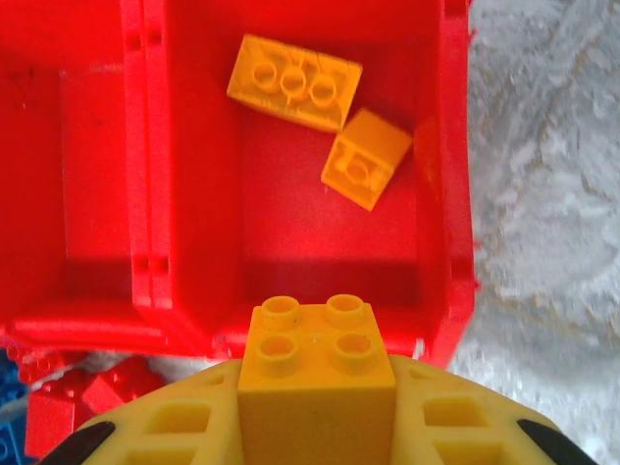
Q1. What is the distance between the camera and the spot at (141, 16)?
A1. 147 millimetres

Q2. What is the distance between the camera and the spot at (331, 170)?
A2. 193 millimetres

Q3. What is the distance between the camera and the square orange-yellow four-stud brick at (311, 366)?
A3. 73 millimetres

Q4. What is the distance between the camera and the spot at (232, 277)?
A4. 202 millimetres

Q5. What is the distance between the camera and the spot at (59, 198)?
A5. 235 millimetres

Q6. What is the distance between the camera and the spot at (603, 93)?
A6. 189 millimetres

